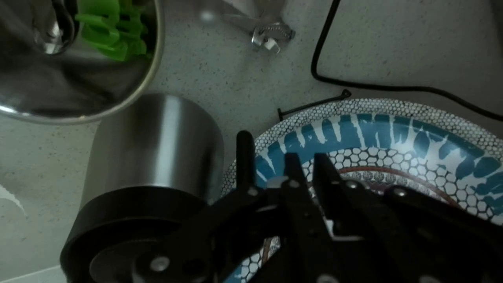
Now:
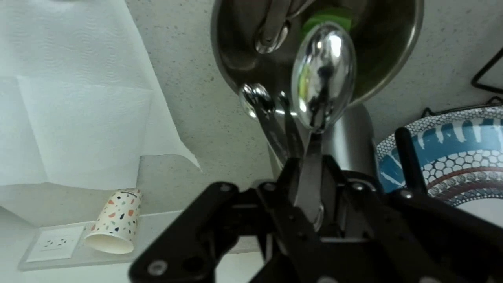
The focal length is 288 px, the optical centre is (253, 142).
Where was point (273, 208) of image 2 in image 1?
on the gripper
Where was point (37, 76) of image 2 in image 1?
out of view
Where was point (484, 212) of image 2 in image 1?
hidden
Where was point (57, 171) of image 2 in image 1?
out of view
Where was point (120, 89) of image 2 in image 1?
out of view
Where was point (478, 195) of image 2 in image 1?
hidden
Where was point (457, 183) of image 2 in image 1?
hidden
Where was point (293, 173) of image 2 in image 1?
on the gripper
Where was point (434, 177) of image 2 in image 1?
hidden
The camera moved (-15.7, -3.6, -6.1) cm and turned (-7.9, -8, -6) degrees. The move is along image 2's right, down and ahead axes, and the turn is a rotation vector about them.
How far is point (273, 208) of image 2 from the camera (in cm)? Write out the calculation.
Same point in image 1: it moves with the camera, so can't triangulate
Estimated depth ≈ 10.7 cm
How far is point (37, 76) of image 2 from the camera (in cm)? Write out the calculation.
Same point in image 1: out of view, so can't triangulate
Estimated depth ≈ 36.5 cm
